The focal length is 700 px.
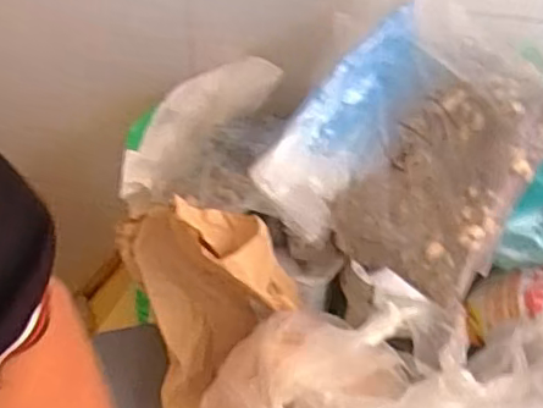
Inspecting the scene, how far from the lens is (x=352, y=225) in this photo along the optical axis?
638 mm

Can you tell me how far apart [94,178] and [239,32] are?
330 mm

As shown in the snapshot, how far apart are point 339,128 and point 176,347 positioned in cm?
27.6

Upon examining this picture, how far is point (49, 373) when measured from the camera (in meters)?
0.32

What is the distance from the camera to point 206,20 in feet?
2.93

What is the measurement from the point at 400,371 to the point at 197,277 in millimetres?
238

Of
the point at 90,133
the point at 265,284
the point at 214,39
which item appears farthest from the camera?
the point at 90,133

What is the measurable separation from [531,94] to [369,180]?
182 mm

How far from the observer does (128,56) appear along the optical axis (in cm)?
95.9

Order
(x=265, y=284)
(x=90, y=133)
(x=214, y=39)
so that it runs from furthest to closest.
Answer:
(x=90, y=133), (x=214, y=39), (x=265, y=284)

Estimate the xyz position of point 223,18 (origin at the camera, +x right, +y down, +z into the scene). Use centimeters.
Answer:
(-5.1, -21.7, 88.8)

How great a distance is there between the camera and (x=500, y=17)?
81.8cm

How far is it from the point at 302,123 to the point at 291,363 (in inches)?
8.69

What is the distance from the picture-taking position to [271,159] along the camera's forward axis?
25.95 inches

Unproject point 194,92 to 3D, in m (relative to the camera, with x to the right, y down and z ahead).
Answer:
(-0.087, -0.130, 0.887)

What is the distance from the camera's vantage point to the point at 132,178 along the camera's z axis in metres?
0.80

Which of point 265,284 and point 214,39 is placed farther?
point 214,39

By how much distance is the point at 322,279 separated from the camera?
711mm

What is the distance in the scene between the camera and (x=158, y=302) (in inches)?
28.48

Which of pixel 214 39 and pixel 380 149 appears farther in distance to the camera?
pixel 214 39

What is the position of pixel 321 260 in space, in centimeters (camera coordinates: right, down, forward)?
(5.4, 6.0, 72.2)

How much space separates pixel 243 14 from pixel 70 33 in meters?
0.23

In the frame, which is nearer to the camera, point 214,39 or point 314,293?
point 314,293
